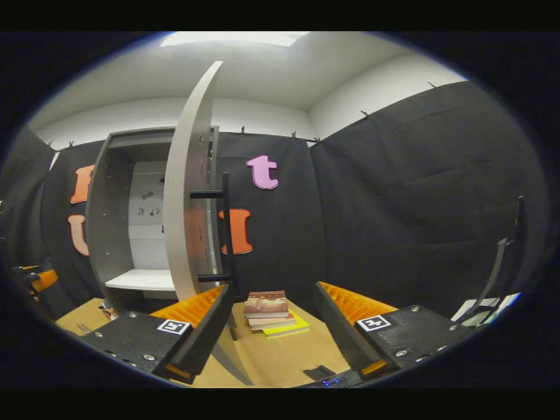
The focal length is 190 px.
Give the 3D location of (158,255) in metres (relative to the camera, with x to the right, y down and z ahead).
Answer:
(-0.531, 0.225, 0.670)

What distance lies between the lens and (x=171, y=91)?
4.775ft

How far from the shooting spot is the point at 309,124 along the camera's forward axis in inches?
93.40

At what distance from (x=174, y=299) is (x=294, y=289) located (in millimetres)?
669

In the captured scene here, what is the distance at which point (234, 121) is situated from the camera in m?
1.892

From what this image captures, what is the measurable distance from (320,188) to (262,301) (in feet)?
2.943

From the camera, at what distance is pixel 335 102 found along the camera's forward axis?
1912mm

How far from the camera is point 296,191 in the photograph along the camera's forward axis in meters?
1.174

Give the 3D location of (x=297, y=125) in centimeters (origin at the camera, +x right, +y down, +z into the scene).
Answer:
(25.6, -130.1, 228.5)

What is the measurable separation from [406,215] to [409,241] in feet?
0.458

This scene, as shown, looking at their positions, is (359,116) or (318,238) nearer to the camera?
(318,238)

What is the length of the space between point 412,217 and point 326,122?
1.868 m

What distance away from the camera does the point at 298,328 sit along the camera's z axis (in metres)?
0.508

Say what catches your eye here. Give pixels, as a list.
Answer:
- door [186, 205]
- black stand [497, 268]

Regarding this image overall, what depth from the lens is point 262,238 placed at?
1022 millimetres

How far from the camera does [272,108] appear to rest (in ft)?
7.092

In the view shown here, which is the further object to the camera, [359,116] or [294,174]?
[359,116]

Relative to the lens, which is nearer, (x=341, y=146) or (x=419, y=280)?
(x=419, y=280)
